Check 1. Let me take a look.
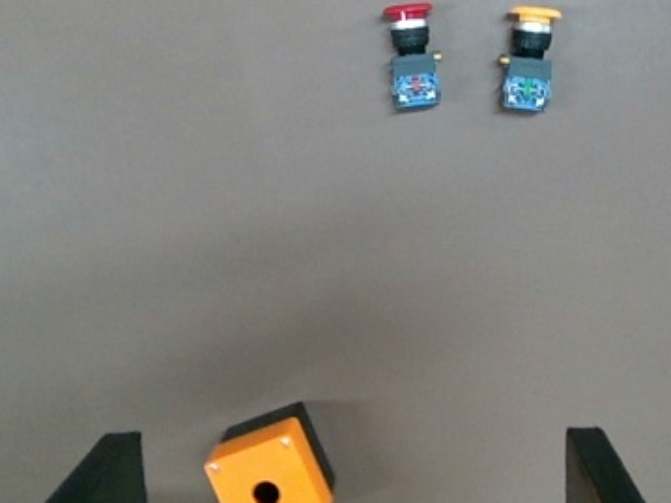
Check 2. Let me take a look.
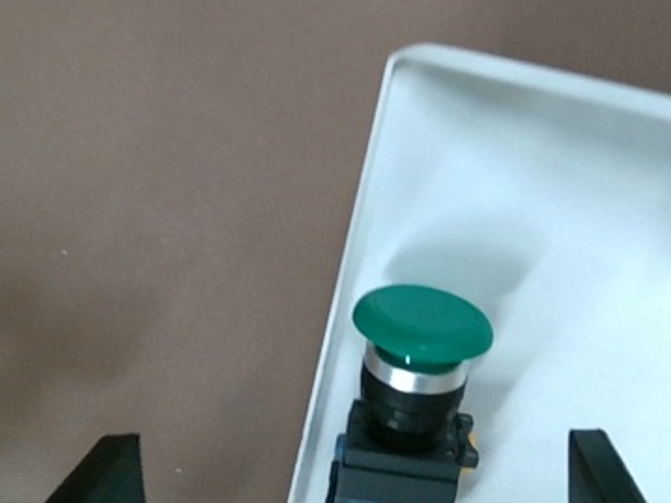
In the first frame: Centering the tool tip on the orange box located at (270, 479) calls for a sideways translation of 8.6 cm left.
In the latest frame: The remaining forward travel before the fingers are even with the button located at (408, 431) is 1.8 cm.
